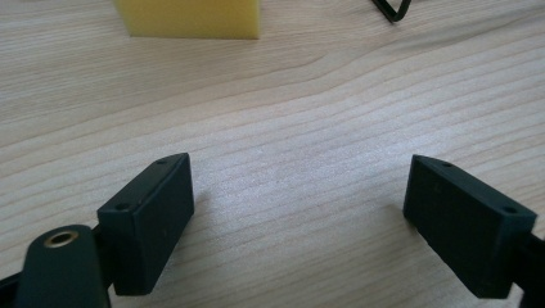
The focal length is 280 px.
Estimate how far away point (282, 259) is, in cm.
9.6
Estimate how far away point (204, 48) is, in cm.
14.3
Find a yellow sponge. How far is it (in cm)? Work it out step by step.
Position in the image: (189, 18)
Endpoints: (122, 19), (258, 19)
Size in pixels = 258 - 122 = 136 px
Actual size ≈ 6.8 cm
Distance from the camera = focal length × actual size / size in pixels = 280 × 6.8 / 136 = 14.0 cm
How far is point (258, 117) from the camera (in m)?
0.123
